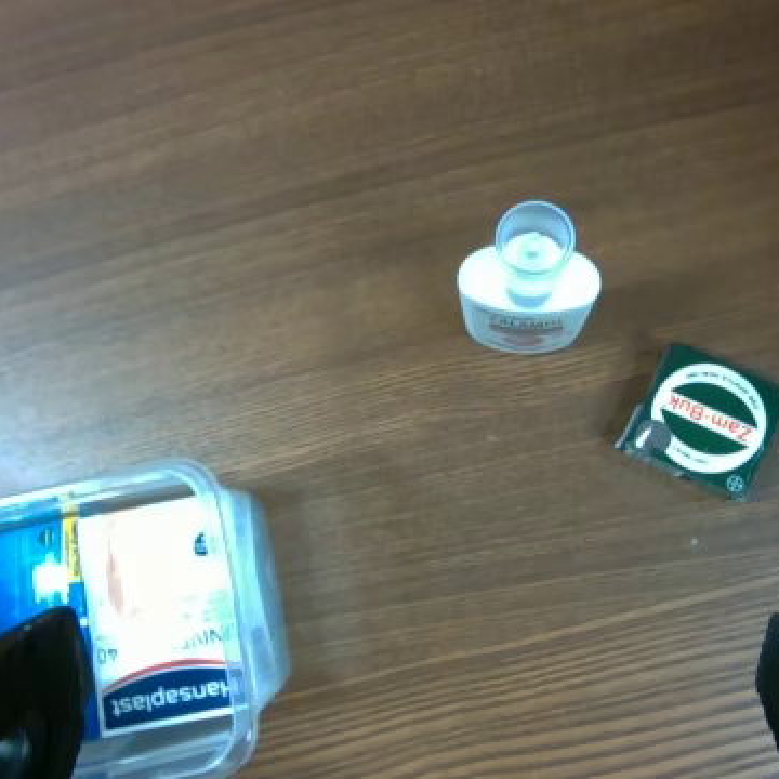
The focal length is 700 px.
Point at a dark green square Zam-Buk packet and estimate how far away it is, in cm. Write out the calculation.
Position in the image: (704, 420)
Opposite edges: (647, 395), (766, 447)
Size in pixels = √((766 - 647)² + (447 - 395)²) = 130 px
True size ≈ 6.3 cm
Distance from the camera = focal length × true size / size in pixels = 700 × 6.3 / 130 = 33.9 cm
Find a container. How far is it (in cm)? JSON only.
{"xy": [167, 479], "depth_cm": 40.2}
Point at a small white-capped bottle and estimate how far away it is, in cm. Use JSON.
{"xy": [526, 280], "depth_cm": 28.6}
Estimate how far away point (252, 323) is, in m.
0.42
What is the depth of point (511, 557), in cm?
38.0
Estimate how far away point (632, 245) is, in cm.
40.6
